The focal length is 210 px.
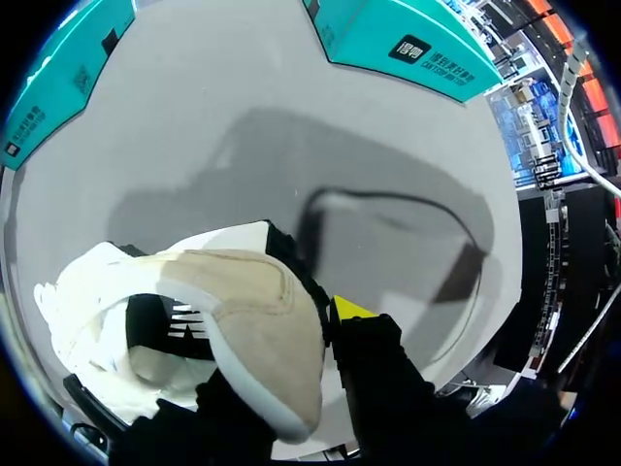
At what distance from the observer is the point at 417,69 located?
0.24 meters

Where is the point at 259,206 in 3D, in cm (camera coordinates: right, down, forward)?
(-5.4, -1.7, 19.5)

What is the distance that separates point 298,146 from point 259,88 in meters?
0.09

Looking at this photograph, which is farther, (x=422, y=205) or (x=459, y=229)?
(x=459, y=229)

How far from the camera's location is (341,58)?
22.6 centimetres

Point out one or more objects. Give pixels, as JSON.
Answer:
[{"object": "cable", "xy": [389, 196]}, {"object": "heel collar", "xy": [246, 319]}]

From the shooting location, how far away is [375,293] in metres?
0.22

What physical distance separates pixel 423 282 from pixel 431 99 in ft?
1.08

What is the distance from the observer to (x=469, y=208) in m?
0.29

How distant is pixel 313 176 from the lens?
21.4 cm

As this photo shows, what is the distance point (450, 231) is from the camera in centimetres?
27.2

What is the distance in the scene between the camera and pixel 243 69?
19.9 cm

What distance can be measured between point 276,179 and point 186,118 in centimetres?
13.0

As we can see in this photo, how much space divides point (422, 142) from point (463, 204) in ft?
0.43

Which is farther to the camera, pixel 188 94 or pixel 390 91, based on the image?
pixel 390 91

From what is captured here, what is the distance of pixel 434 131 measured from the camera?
0.28 metres

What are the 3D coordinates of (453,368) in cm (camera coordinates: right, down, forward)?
(28.4, 29.7, 26.8)

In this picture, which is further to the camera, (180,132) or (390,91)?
(390,91)
